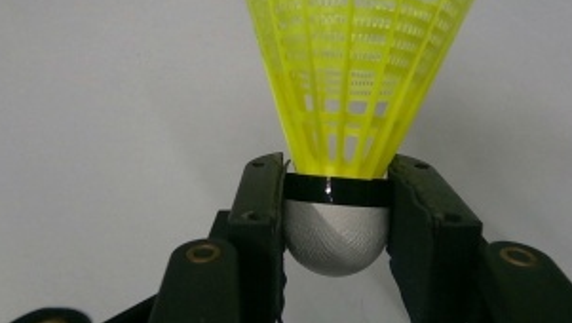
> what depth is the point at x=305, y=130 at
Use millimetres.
75
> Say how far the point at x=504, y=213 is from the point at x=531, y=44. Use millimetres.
80
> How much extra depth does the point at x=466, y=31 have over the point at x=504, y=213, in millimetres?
30
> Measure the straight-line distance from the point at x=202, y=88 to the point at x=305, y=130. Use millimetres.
134
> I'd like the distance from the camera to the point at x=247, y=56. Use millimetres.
201
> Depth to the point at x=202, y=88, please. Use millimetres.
199
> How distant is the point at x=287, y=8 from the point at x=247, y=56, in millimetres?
137
